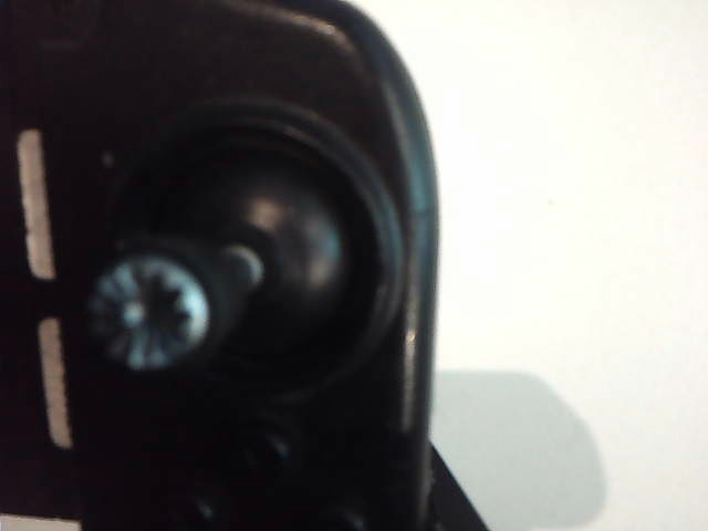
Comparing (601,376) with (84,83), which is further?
(601,376)

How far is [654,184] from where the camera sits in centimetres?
8.1

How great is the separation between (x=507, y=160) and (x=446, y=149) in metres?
0.01

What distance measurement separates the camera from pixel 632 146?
0.263 ft

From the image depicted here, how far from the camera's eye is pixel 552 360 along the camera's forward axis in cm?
9.3

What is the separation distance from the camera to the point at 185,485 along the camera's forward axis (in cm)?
7.0

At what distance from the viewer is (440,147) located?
3.30 inches

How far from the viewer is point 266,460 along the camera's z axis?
0.07 m

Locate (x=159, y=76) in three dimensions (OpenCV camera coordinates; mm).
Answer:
(-24, -22, 60)

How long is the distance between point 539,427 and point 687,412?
2.6 cm

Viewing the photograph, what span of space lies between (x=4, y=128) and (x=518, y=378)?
9.0 centimetres

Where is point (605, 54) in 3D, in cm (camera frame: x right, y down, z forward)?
(3.7, -3.2, 7.7)

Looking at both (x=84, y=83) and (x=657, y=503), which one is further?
(x=657, y=503)

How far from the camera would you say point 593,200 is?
8.3 cm

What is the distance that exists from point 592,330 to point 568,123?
0.04 m

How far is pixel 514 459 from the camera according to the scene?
0.10 meters

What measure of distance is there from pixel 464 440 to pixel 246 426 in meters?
0.05

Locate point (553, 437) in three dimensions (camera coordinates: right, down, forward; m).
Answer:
(0.037, 0.034, 0.098)

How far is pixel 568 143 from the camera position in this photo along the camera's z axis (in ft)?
0.27

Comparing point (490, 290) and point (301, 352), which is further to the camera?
point (490, 290)
